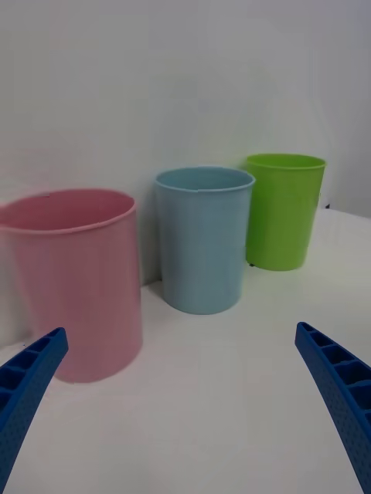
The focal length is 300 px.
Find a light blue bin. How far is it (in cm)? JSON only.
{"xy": [202, 237], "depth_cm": 46.5}
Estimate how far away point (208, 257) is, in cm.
48.3
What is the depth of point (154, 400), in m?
0.382
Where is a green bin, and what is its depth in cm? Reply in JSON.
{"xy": [283, 208], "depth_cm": 60.2}
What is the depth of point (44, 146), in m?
0.416
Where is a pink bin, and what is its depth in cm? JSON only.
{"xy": [73, 285], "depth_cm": 33.8}
